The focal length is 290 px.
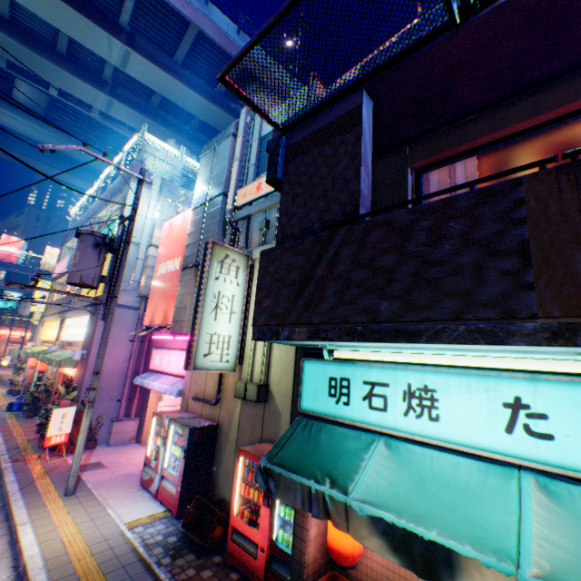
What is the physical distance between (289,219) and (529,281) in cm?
274

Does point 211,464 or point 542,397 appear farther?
point 211,464

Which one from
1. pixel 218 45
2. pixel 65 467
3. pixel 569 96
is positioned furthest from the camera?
pixel 218 45

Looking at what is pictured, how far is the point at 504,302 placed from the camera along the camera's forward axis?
2018 mm

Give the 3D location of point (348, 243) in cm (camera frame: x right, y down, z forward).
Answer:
(60, -49, 304)

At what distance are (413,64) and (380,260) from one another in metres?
2.36

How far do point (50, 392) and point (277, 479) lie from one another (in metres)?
18.3

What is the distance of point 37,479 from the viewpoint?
846 cm

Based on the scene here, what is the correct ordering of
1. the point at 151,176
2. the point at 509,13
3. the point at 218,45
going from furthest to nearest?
1. the point at 218,45
2. the point at 151,176
3. the point at 509,13

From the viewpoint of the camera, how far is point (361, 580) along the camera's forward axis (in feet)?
12.6

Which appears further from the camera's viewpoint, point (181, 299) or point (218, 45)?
point (218, 45)

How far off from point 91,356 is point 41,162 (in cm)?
3568

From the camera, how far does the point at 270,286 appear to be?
12.2 ft

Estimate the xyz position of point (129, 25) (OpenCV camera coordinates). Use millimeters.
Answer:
(-10721, -17607, 19328)

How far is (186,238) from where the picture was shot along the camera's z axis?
12.1 m

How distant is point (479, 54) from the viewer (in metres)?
3.10

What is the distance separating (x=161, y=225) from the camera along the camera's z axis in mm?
14258

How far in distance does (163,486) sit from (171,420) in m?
1.62

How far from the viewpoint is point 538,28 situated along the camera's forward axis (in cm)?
282

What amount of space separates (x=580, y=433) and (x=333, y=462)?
2276mm

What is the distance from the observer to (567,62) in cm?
309

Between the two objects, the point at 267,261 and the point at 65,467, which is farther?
the point at 65,467

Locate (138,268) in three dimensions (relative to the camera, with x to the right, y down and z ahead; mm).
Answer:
(-7091, -1037, 13547)
